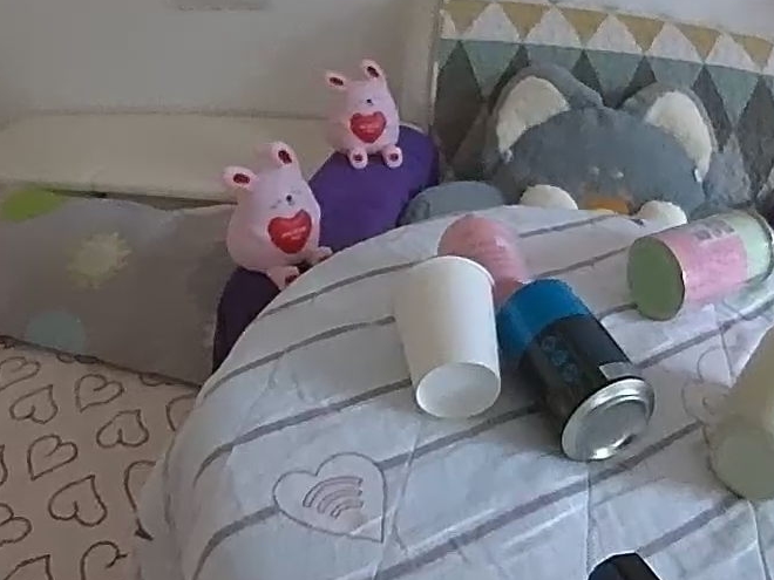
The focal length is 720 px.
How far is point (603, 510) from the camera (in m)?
0.37
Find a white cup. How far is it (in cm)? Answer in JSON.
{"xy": [449, 336], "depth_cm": 42.1}
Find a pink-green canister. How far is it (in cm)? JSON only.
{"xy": [701, 268], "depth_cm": 47.1}
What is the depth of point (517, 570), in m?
0.35
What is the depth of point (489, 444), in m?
0.42
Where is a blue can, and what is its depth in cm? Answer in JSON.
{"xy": [579, 367], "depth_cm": 38.8}
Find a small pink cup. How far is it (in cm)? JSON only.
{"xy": [480, 238], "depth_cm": 49.9}
